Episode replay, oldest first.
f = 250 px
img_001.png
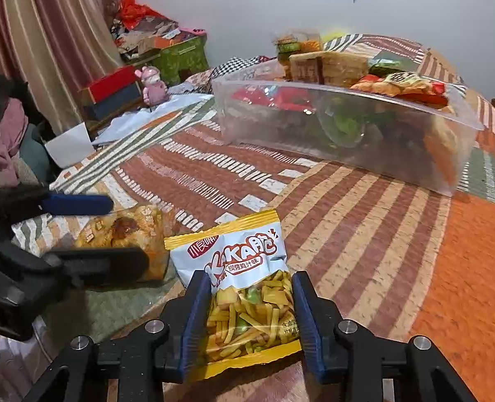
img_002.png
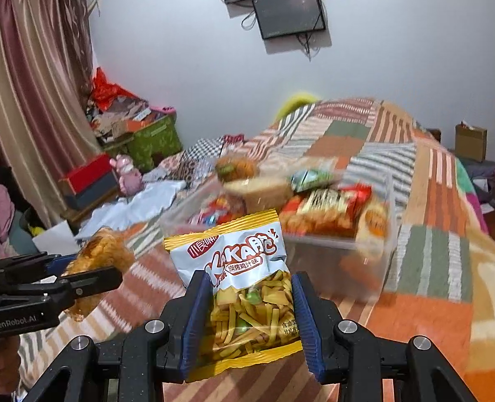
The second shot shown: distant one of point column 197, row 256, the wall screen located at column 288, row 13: the wall screen located at column 288, row 13
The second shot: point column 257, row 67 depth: 1518 mm
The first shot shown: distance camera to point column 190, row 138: 320 mm
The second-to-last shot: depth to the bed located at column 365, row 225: 155 mm
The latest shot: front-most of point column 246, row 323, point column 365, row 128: point column 246, row 323
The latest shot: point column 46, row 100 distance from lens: 1334 mm
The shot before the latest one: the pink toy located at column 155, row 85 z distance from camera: 1032 mm
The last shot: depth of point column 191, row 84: 1721 mm
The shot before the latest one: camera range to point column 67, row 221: 224 mm
